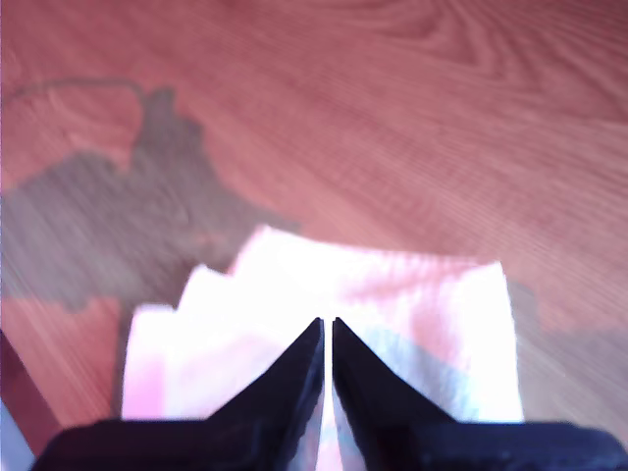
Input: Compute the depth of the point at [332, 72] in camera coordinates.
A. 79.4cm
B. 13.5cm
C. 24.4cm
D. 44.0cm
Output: C
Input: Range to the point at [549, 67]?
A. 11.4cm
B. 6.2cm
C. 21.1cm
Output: C
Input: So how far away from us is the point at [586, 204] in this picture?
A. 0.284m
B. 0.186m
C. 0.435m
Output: B
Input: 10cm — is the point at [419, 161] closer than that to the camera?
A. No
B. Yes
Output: A
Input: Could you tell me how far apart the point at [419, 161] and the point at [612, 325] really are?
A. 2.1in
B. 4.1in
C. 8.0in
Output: B
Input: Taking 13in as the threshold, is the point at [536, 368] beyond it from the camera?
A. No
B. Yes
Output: A
